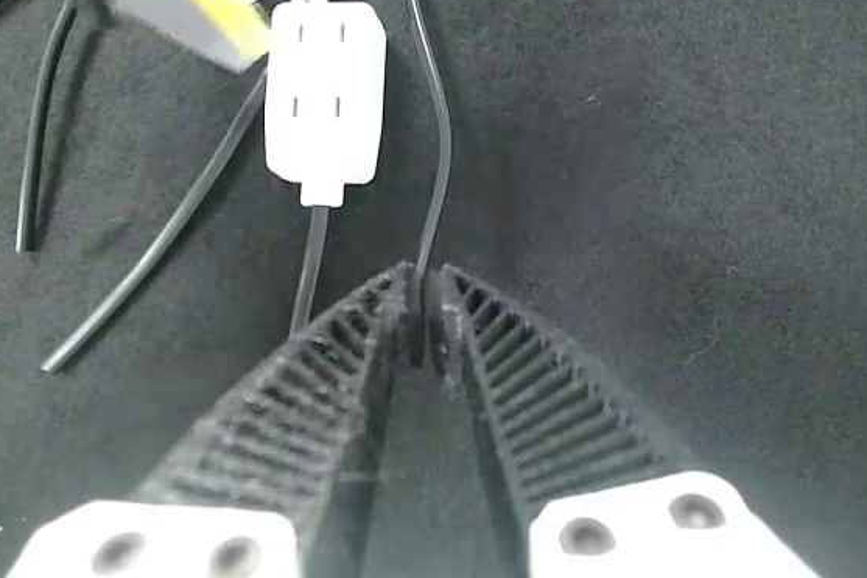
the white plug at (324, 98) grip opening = 3.1 cm
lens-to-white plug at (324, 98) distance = 19.2 cm
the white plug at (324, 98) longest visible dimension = 5.6 cm
